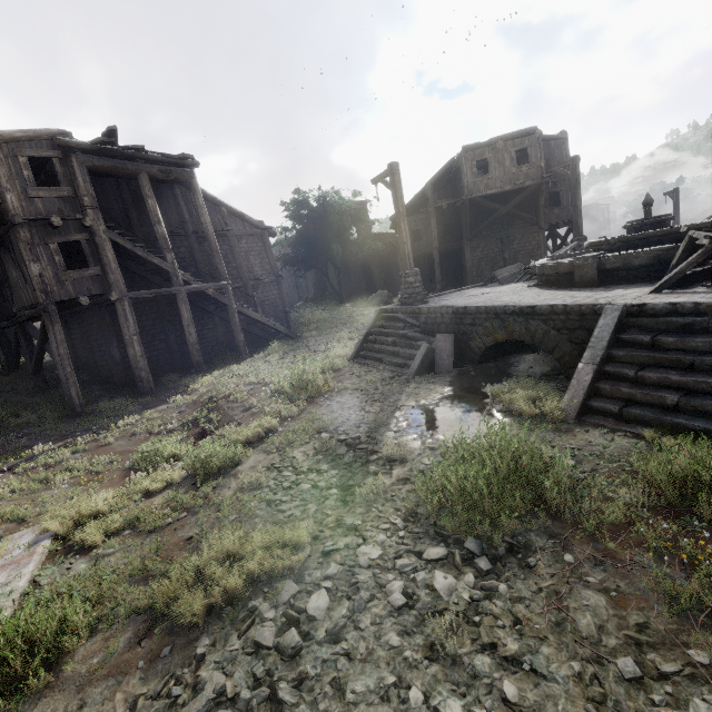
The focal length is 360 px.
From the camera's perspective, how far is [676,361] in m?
5.18

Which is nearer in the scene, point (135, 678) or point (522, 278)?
point (135, 678)

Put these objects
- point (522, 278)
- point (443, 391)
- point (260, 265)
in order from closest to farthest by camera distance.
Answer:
1. point (443, 391)
2. point (522, 278)
3. point (260, 265)

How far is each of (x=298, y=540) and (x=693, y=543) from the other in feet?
12.3

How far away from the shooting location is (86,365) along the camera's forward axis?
17.8 meters

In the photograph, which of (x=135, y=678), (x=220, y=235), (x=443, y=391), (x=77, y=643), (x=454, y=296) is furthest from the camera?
(x=220, y=235)

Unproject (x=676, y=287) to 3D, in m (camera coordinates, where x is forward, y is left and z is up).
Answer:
(6.99, -6.30, 1.34)

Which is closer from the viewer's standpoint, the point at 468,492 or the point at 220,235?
the point at 468,492

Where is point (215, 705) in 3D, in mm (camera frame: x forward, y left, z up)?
(2678, 1059, -2632)

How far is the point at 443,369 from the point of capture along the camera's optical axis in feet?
31.7

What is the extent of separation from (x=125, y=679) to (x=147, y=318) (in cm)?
1619

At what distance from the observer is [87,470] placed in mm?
8641

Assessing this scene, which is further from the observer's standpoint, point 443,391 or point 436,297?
point 436,297

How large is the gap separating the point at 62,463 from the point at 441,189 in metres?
30.2

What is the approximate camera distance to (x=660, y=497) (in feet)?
12.7

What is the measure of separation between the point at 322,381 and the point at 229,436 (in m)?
3.11

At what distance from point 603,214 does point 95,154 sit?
257 feet

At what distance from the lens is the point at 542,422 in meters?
5.95

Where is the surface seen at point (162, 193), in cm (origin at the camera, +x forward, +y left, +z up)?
(1730, 938, 792)

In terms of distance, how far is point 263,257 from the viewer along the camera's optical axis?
71.4ft

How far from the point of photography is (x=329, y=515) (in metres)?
4.57

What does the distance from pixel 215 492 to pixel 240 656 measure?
3.04 metres

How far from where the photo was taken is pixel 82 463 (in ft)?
29.4
